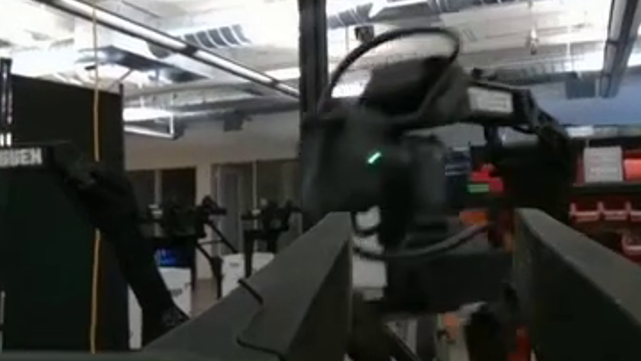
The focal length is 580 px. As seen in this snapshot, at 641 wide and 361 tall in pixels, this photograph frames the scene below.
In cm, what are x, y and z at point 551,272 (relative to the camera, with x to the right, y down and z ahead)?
(3.5, 1.4, 8.5)

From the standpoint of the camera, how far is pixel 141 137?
205.47 inches

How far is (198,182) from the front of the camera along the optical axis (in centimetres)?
505.5

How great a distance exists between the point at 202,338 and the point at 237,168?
5.013 meters

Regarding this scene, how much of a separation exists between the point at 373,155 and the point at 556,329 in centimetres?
32.7

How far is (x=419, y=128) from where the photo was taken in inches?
17.25

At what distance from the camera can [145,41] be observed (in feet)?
14.016

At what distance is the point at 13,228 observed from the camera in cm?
230.8

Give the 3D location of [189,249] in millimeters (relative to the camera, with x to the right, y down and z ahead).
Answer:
(-891, 470, 4146)

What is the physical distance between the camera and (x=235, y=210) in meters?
4.964

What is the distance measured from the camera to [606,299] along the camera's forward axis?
6.9cm

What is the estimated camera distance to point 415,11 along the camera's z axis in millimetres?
3815

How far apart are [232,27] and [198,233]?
1.487m

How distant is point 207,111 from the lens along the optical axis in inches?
203.40

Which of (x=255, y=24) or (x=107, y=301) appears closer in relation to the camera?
(x=107, y=301)

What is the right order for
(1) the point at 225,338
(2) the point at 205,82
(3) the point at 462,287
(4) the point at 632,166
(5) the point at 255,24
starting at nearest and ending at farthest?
1. (1) the point at 225,338
2. (3) the point at 462,287
3. (4) the point at 632,166
4. (5) the point at 255,24
5. (2) the point at 205,82

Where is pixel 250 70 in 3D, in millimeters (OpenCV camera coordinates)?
(-587, -942, 4932)

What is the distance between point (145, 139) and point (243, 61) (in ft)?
3.791

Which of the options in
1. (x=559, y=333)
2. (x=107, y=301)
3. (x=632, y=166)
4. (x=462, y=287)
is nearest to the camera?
(x=559, y=333)

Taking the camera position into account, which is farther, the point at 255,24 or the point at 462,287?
the point at 255,24

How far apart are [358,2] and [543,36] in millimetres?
1570

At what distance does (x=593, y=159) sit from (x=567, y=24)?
2354 millimetres

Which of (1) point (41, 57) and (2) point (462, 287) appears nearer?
(2) point (462, 287)
